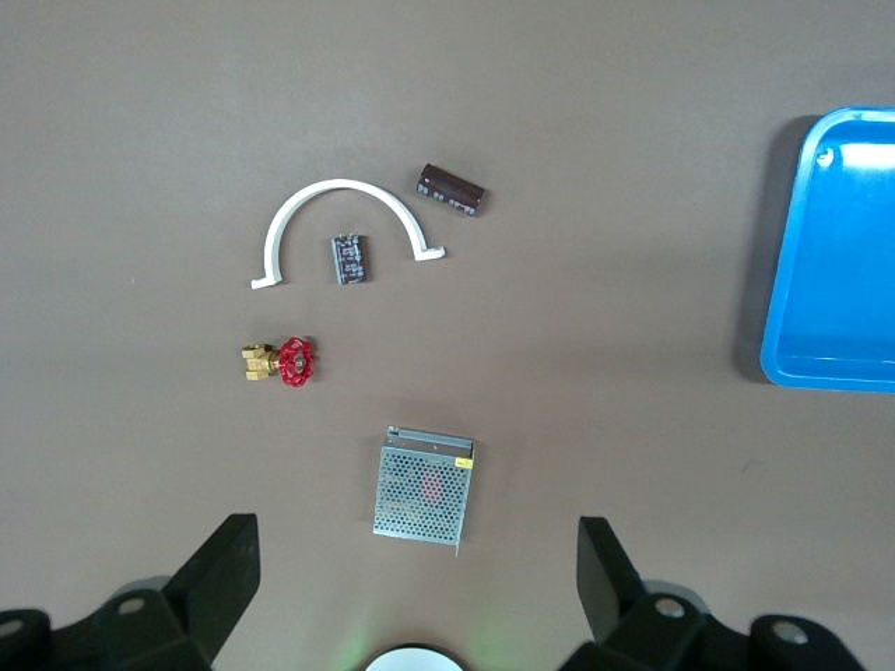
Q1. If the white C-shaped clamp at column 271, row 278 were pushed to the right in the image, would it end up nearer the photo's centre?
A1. Yes

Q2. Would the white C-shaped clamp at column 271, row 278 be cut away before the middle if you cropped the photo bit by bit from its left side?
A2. Yes

